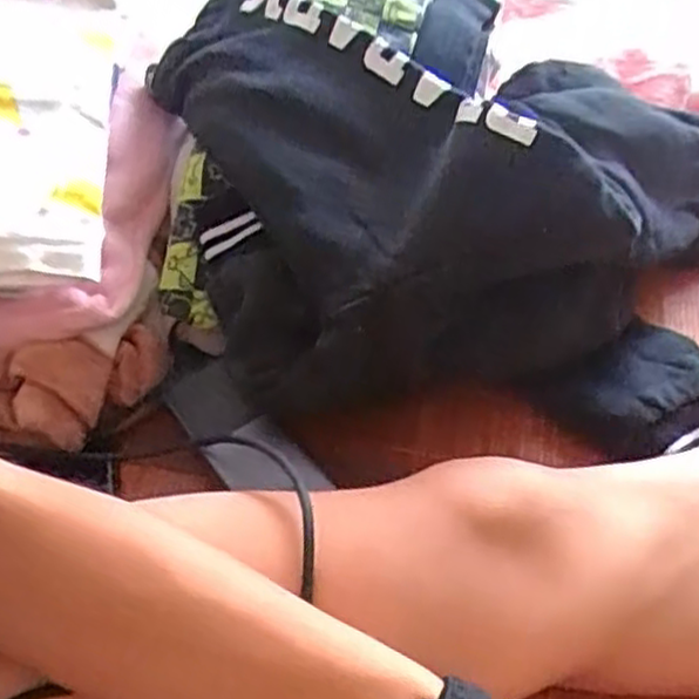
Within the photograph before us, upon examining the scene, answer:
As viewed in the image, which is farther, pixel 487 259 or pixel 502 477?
pixel 487 259

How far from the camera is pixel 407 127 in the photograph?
19.98 inches

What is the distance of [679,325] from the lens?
61.2 centimetres

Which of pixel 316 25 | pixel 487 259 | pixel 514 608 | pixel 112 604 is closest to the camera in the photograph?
pixel 112 604

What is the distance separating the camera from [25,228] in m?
0.475

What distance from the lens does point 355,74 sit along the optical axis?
523mm

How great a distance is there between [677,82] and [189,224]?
45.1 centimetres

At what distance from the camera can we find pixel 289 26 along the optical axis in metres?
0.543

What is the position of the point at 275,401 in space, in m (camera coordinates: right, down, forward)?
(-0.044, 0.031, 0.489)

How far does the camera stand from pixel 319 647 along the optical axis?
0.309 m

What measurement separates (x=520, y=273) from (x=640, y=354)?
0.440ft

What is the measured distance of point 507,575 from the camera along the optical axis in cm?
37.3

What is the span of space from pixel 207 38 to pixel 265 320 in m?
0.217

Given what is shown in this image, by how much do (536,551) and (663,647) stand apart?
0.097 meters

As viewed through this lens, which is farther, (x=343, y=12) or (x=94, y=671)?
(x=343, y=12)

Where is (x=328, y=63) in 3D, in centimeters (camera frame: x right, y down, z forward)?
(-1.3, -17.9, 52.6)

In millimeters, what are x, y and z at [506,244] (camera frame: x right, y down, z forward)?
(90, -60, 479)

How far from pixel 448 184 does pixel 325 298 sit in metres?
0.097

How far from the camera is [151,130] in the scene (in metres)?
0.603

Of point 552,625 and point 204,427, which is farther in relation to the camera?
point 204,427

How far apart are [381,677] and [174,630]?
79mm

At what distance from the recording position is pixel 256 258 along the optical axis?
50.3cm

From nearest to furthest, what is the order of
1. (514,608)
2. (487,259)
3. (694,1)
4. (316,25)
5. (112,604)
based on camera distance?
(112,604) → (514,608) → (487,259) → (316,25) → (694,1)
